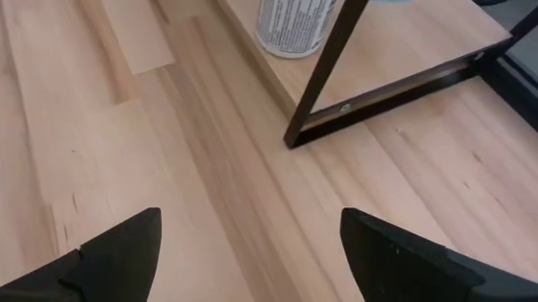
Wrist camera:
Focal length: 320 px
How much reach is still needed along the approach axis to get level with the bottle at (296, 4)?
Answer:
12.8 cm
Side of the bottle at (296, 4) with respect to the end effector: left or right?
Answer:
Right
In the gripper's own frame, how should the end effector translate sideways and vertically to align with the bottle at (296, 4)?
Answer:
Right 3.5 cm; up 7.9 cm
